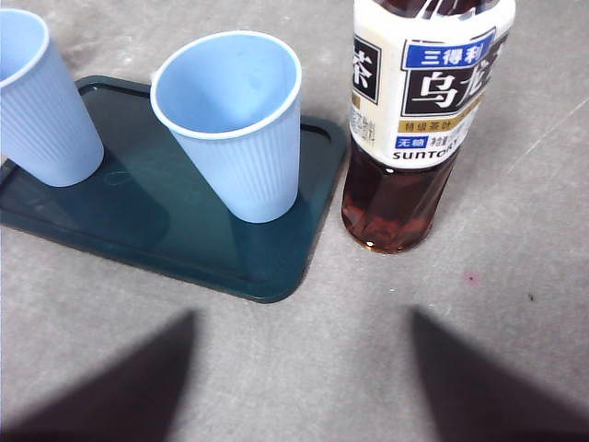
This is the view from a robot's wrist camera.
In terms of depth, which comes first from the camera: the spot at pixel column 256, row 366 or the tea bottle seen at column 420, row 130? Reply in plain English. The nearer to the camera, of the spot at pixel column 256, row 366 and the tea bottle seen at column 420, row 130, is the tea bottle seen at column 420, row 130.
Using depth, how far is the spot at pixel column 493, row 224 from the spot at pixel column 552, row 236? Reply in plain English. As the crow flies, the spot at pixel column 493, row 224 to the spot at pixel column 552, row 236 is 3.9 cm.
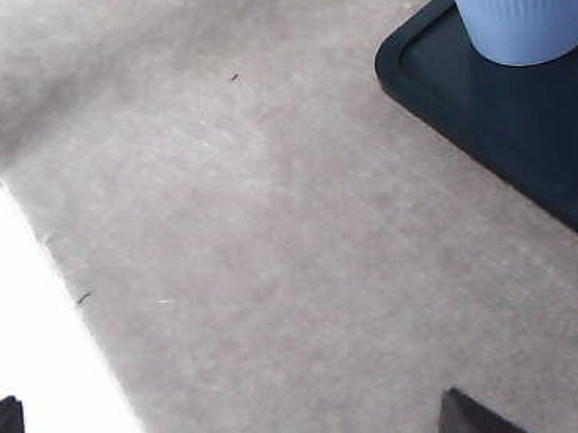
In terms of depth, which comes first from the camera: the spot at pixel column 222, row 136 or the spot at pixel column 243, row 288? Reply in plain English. The nearer to the camera, of the spot at pixel column 222, row 136 and the spot at pixel column 243, row 288, is the spot at pixel column 243, row 288.
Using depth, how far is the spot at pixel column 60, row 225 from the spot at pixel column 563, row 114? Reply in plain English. As the crow flies, the spot at pixel column 60, row 225 to the spot at pixel column 563, row 114 is 27.2 cm.
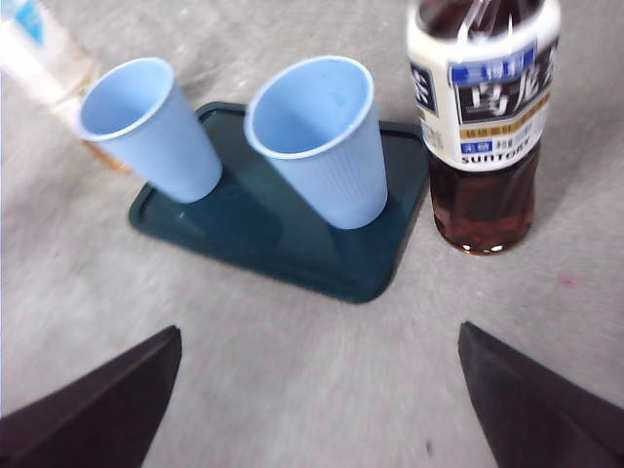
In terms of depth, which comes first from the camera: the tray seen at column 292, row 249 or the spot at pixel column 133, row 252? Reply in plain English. The nearer to the camera, of the tray seen at column 292, row 249 and the spot at pixel column 133, row 252, is the tray seen at column 292, row 249.
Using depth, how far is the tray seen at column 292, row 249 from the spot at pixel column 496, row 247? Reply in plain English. As the crow flies, the tray seen at column 292, row 249 to the spot at pixel column 496, row 247 is 15.2 cm.
